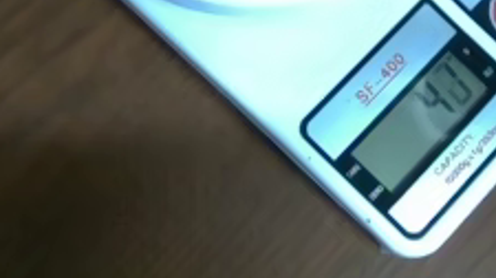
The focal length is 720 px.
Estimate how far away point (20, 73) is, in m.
0.267
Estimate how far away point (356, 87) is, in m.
0.246
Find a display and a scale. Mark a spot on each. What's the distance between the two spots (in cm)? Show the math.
Display: at (446, 91), depth ≈ 24.8 cm
Scale: at (402, 23), depth ≈ 25.2 cm
Difference across the image ≈ 2.8 cm
Depth difference = 25.2 - 24.8 = 0.4 cm
Straight-line distance = √(difference across the image² + depth difference²) = √(2.8² + 0.4²) = 2.8 cm
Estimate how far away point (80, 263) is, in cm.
24.7
